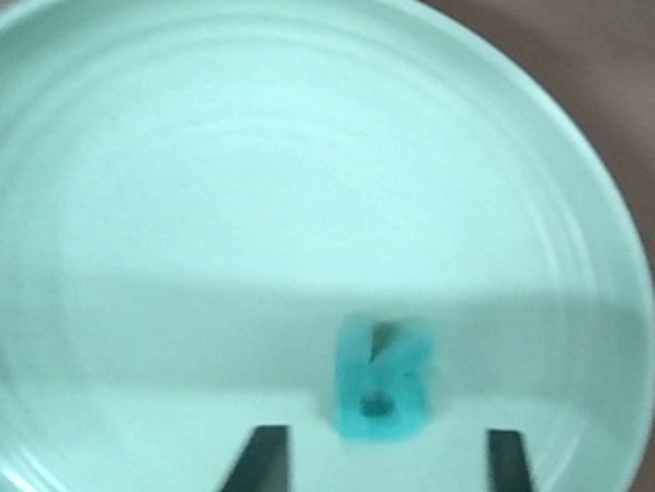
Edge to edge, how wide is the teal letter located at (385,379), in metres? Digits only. 0.03
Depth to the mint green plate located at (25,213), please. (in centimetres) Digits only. 20
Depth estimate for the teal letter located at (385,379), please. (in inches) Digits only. 8
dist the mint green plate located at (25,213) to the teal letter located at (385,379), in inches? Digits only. 4
